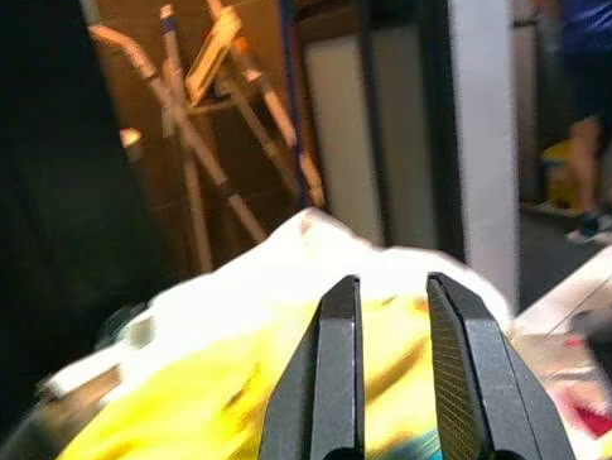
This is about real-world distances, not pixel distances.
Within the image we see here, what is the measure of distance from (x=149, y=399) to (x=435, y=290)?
137 millimetres

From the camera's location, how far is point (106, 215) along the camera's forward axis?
1.465ft

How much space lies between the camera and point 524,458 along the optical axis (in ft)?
0.211

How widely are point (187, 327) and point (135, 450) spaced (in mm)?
142

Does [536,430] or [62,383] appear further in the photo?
[62,383]

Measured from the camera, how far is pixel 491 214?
115.3cm

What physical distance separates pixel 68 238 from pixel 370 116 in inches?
26.99

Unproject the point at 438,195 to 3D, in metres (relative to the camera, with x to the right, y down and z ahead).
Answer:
(0.280, -0.074, 1.058)

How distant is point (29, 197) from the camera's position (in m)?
0.411

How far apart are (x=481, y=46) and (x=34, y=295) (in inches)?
37.95

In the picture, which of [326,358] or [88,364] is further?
[88,364]

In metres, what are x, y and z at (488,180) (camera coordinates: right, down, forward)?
(0.417, -0.114, 1.130)

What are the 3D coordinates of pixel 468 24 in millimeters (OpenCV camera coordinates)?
(334, -421, 1015)

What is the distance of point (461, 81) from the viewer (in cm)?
103.2

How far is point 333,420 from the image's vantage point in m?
0.070

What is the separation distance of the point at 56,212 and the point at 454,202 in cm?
80.9

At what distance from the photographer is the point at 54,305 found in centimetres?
42.5

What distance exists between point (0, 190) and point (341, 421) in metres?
0.409

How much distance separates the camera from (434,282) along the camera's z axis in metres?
0.102

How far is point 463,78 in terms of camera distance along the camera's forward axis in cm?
103.5

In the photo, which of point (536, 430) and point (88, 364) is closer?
point (536, 430)
